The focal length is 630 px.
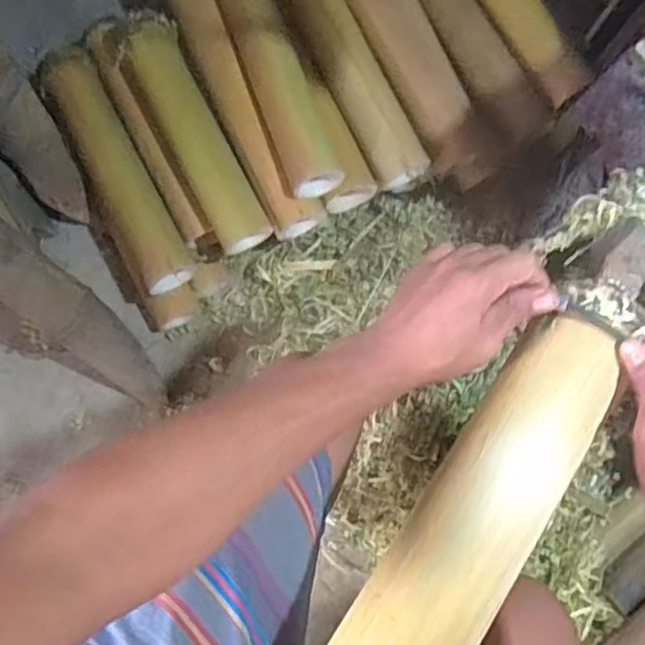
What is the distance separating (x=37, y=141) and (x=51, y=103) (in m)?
0.06

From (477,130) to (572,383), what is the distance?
57.7cm

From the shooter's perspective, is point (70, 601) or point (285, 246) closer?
point (70, 601)

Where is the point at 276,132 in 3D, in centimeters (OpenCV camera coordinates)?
(-5.7, -23.8, 79.0)

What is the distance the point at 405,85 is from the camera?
83.3 cm

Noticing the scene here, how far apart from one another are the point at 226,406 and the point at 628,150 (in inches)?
17.24

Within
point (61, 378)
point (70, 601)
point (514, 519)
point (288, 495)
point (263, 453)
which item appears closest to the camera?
point (70, 601)

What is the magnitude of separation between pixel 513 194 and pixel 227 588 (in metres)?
0.70

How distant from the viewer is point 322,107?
0.80m

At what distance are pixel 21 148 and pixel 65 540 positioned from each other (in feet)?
2.21

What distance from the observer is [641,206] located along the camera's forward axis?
52.7cm

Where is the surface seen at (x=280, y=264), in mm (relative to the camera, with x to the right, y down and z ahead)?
(-60, -82, 897)

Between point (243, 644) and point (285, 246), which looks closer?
point (243, 644)

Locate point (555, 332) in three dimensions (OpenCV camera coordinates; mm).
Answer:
(165, 7, 451)

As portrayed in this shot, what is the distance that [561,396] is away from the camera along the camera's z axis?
1.422 feet

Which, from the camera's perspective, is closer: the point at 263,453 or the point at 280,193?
the point at 263,453

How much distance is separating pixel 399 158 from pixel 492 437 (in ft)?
1.55

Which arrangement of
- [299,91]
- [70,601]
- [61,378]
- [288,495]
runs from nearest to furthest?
1. [70,601]
2. [288,495]
3. [299,91]
4. [61,378]

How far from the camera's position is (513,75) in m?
0.91

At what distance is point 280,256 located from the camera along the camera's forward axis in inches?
35.29

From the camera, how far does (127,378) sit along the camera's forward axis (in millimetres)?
823

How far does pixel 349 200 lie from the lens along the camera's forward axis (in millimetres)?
834

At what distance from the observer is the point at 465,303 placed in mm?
417
